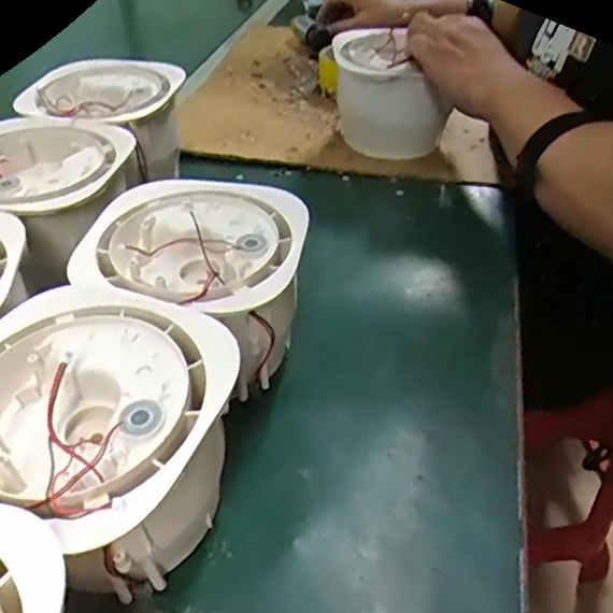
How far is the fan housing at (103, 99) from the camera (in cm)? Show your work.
Edges: (13, 108), (176, 108)
Actual span ≈ 15.9 cm
Span in pixels = 176 - 13 = 163 px
Focal length ≈ 610 px
Depth = focal length * actual span / span in pixels = 610 * 15.9 / 163 = 59.5 cm
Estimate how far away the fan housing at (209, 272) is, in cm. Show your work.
Edges: (98, 216), (289, 348)
Actual span ≈ 16.3 cm
Span in pixels = sqrt((289 - 98)^2 + (348 - 216)^2) = 232 px
Depth = focal length * actual span / span in pixels = 610 * 16.3 / 232 = 42.9 cm
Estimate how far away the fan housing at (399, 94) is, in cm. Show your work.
Edges: (391, 29), (391, 160)
Actual span ≈ 15.2 cm
Span in pixels = 160 - 29 = 131 px
Depth = focal length * actual span / span in pixels = 610 * 15.2 / 131 = 70.8 cm
